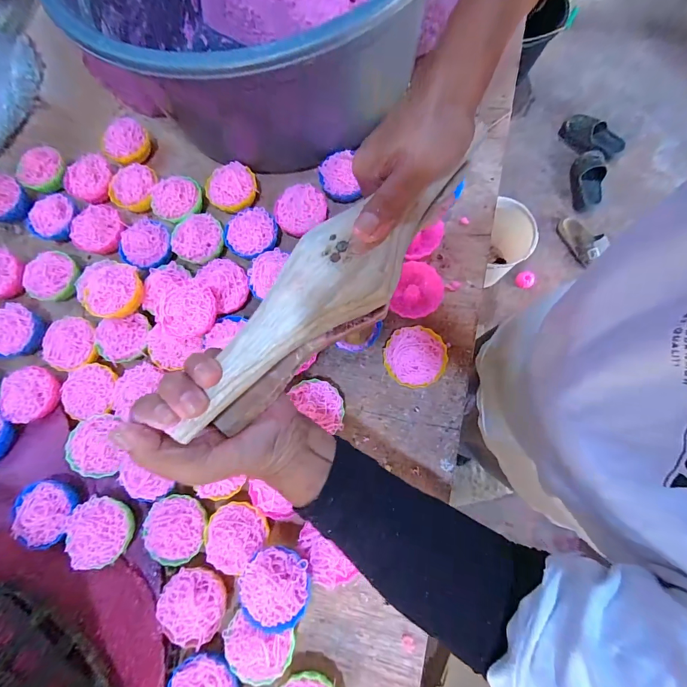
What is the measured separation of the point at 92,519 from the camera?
1.084ft

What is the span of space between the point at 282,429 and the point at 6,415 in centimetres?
33.4

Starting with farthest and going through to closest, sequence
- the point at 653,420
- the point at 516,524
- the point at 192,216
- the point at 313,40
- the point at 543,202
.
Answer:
1. the point at 543,202
2. the point at 516,524
3. the point at 192,216
4. the point at 313,40
5. the point at 653,420

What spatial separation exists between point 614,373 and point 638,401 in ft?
0.07

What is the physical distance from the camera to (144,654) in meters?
0.31

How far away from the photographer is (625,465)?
210 millimetres

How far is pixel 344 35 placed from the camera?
27.3 cm

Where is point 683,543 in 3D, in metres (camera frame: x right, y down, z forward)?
(0.167, 0.098, 0.173)

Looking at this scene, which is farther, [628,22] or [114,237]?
[628,22]

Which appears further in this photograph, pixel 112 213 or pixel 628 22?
pixel 628 22

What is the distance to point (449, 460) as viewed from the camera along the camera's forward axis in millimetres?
350

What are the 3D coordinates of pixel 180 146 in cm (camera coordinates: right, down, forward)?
(-22.0, -26.6, 47.7)

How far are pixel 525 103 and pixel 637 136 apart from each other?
1.323 feet

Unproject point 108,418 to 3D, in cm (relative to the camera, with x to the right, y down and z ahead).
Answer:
(-24.4, 7.7, 36.5)

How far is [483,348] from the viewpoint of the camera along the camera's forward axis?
0.52 metres

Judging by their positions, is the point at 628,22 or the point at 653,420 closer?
the point at 653,420

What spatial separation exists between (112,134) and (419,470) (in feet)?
1.77

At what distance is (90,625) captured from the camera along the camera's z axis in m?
0.33

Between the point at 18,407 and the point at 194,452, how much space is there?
292mm

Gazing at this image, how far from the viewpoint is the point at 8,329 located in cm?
38.9

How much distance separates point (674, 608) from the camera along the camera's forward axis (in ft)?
0.56

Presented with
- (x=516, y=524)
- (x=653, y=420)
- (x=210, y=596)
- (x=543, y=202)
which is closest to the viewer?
(x=653, y=420)

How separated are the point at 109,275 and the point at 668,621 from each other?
1.596 ft
